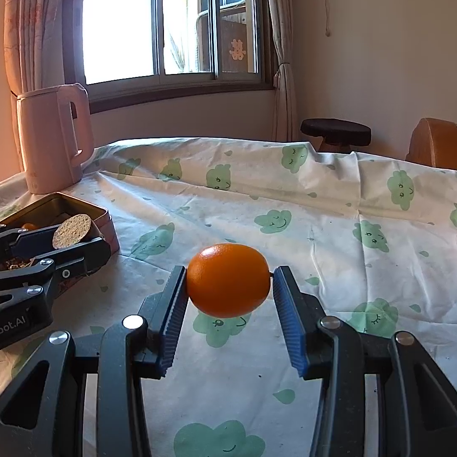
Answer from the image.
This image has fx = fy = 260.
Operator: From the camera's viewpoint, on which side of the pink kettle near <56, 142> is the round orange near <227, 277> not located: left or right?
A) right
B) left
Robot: B) left
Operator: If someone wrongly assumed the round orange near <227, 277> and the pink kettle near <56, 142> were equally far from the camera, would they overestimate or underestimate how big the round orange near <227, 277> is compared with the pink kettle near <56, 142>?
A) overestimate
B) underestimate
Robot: A) overestimate
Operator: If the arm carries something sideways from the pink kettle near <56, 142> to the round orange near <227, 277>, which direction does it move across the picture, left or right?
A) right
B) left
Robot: A) right
